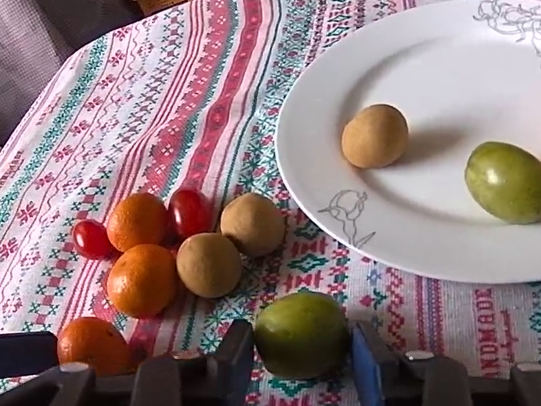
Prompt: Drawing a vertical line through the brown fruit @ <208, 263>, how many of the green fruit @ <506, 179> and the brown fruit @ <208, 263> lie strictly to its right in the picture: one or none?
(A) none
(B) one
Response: B

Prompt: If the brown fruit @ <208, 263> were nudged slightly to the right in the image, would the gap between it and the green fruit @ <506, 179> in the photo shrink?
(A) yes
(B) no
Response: A

